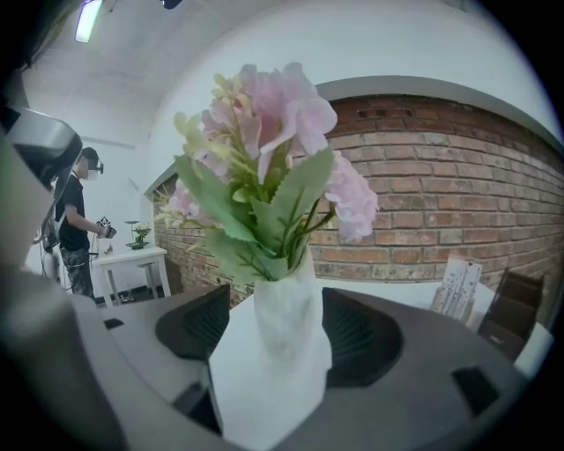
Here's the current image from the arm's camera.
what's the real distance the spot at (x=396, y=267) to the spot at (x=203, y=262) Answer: 1037 millimeters
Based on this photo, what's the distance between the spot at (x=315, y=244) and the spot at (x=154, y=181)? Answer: 1566 millimeters
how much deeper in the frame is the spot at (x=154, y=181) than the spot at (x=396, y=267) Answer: 692 millimeters
